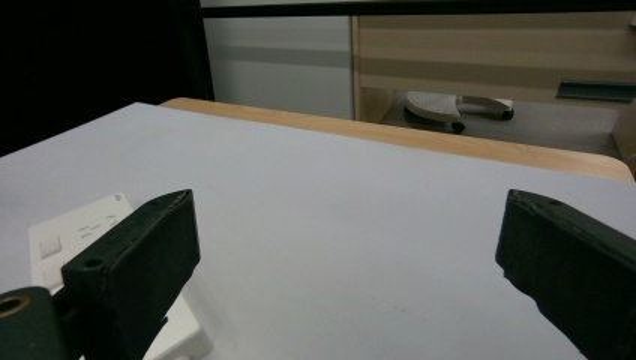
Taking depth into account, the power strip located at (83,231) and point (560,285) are 14 inches apart.
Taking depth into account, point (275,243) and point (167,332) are 4 inches apart.
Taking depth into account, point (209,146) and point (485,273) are 15 inches apart.
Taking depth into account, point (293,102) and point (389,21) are 24 inches apart.
